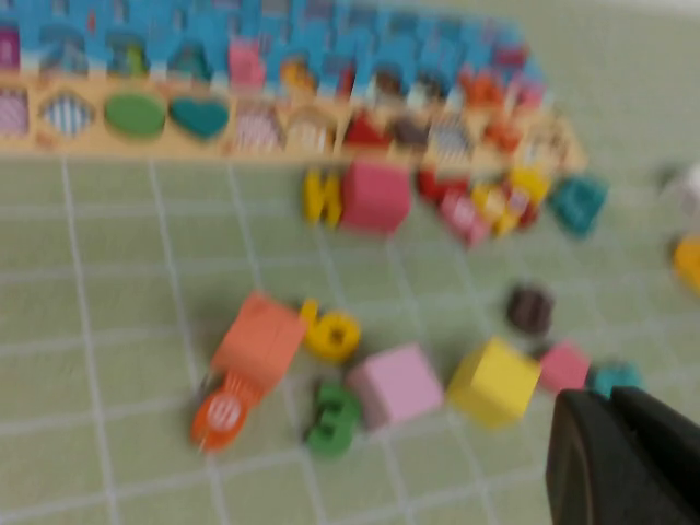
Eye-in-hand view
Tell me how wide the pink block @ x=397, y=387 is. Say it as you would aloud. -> four centimetres
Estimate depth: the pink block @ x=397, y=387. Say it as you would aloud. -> thirty-four centimetres
